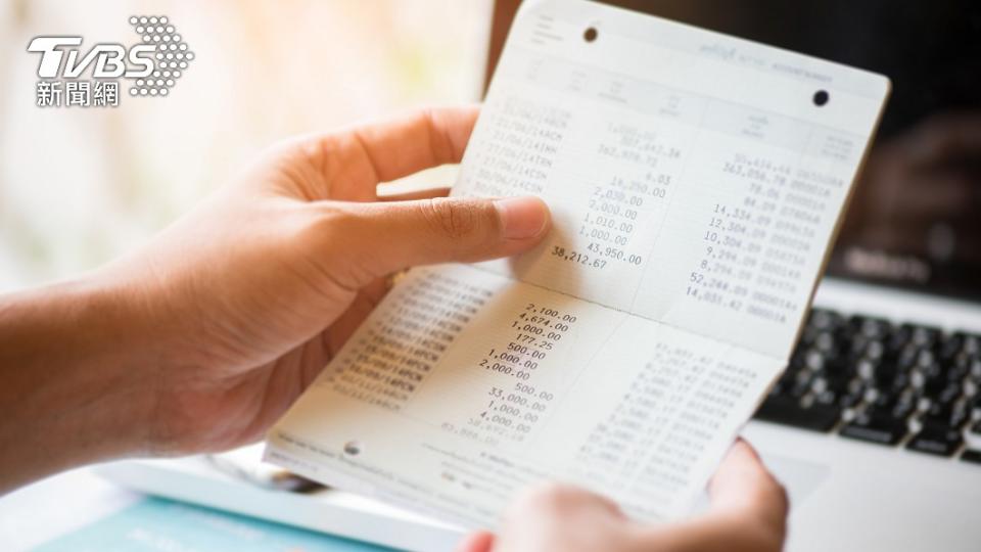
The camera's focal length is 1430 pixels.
Out of the keyboard key at [798, 413] and the paper page at [516, 400], closest to the camera is the paper page.
Measured from the camera, the spot at pixel [289, 88] is 0.761 metres away.
Between the spot at pixel [593, 87] and the spot at pixel [980, 251], the one more in the foreground is the spot at pixel [593, 87].
